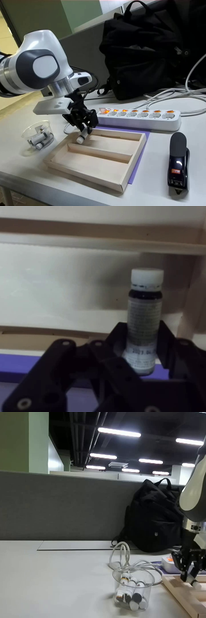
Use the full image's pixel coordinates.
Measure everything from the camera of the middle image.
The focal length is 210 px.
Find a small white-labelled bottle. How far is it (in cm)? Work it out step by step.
Position in the image: (145, 320)
Endpoints: (127, 320), (159, 323)
Size in the image = sqrt((159 - 127)^2 + (323 - 320)^2) = 32 px
Physical size: about 2.3 cm
Distance = focal length * physical size / size in the image = 210 * 2.3 / 32 = 15.1 cm
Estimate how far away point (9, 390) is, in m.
0.21
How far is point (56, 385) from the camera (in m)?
0.09
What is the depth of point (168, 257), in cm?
16.7
